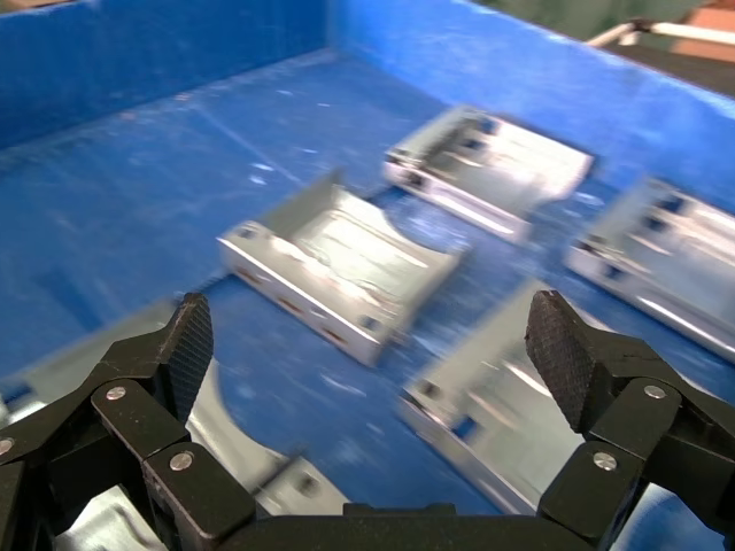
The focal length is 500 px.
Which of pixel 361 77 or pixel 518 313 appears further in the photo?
pixel 361 77

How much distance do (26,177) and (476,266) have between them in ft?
1.08

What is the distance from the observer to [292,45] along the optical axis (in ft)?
1.70

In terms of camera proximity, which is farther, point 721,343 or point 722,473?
point 721,343

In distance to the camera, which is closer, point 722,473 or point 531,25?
point 722,473

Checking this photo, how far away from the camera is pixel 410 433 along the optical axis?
237 millimetres

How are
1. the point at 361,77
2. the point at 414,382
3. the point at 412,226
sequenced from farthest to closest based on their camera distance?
the point at 361,77 → the point at 412,226 → the point at 414,382

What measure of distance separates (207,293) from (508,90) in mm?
322

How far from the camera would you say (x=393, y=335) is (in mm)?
265

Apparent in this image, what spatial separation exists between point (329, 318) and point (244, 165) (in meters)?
0.18

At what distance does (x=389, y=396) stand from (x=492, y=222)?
0.16 meters

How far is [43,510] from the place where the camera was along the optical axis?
87 mm

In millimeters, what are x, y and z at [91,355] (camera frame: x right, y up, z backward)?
(-136, -39, -238)

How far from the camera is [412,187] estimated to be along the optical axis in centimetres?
37.2

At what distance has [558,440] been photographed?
0.24 metres

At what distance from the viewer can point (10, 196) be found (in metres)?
0.34

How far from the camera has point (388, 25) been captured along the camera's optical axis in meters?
0.51

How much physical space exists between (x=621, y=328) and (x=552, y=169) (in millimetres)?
160

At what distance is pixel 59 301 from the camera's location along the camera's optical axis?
0.27 metres

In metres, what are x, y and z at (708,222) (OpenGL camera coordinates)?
(0.241, 0.038, -0.366)

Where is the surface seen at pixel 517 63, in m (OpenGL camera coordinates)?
(0.127, 0.181, -0.435)

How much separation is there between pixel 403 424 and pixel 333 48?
453 mm

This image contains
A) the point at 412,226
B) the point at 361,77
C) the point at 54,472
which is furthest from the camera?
the point at 361,77
